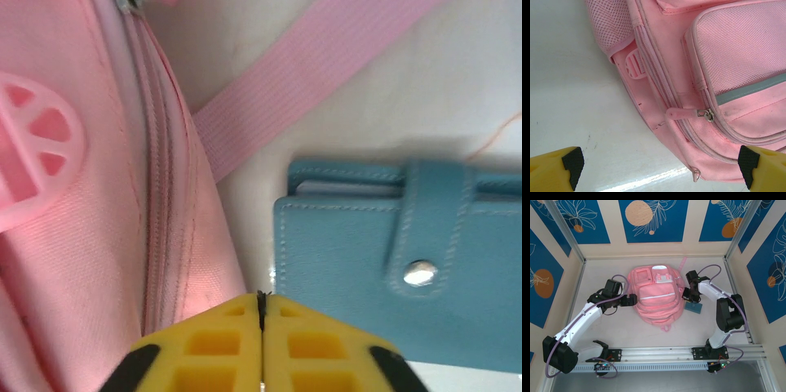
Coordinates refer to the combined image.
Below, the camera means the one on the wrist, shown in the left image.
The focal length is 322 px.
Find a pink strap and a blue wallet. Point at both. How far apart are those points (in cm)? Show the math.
Pink strap: pixel (310, 73), depth ≈ 11.2 cm
Blue wallet: pixel (392, 269), depth ≈ 11.8 cm
Difference in the image plane ≈ 7.7 cm
Depth difference = 11.8 − 11.2 = 0.6 cm
Distance = √(difference in the image plane² + depth difference²) = √(7.7² + 0.6²) = 7.7 cm
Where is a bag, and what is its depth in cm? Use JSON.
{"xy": [81, 204], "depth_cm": 7.9}
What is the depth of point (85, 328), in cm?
8.4
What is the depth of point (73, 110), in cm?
7.7
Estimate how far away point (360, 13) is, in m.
0.103
